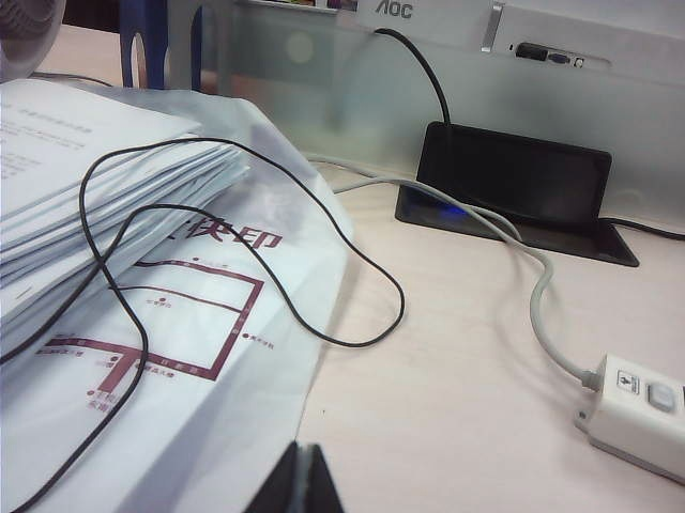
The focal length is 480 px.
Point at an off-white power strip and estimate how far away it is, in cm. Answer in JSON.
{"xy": [634, 421], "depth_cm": 27.6}
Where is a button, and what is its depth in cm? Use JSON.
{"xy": [659, 395], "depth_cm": 28.9}
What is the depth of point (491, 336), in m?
0.376
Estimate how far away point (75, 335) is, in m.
0.274
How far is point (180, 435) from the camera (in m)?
0.241
